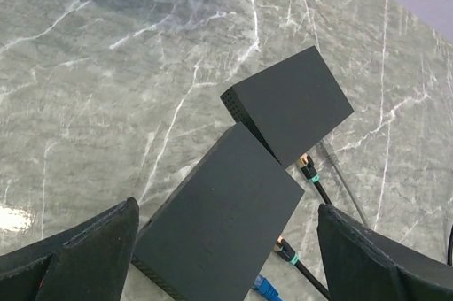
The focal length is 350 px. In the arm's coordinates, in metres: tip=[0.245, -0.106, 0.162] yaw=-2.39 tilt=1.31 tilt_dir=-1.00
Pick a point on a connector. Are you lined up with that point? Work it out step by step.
Connector: at (306, 164)
Spot straight below the gripper: (122, 249)
Offset right in the image ≈ 0.179 m
Offset up in the image ≈ 0.107 m
Image right, in the arm's axes = (cos(yaw), sin(yaw)) = (cos(-2.39), sin(-2.39)) = (-0.731, -0.683)
Image up, in the arm's axes = (-sin(yaw), cos(yaw)) = (0.683, -0.731)
Move = offset right × image right + offset up × image up = 0.179 × (-0.731, -0.683) + 0.107 × (0.683, -0.731) = (-0.058, -0.200) m
Target = tip + move = (0.245, -0.106) + (-0.058, -0.200) = (0.187, -0.306) m
Distance to move = √((-0.058)² + (-0.200)²) = 0.208 m
Lined up (within 0.02 m)? 0.208 ≥ 0.02, so no
